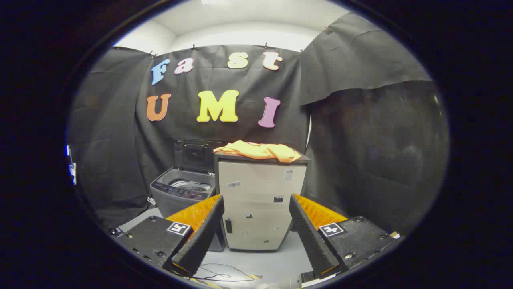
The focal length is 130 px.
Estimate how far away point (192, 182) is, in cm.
79.1
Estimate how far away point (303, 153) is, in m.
1.094
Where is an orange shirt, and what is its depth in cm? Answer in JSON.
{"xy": [258, 151], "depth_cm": 52.8}
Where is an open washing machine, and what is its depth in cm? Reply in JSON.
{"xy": [186, 190], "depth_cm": 56.6}
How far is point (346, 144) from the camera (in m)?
0.695
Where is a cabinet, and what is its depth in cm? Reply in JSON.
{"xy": [258, 200], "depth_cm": 55.4}
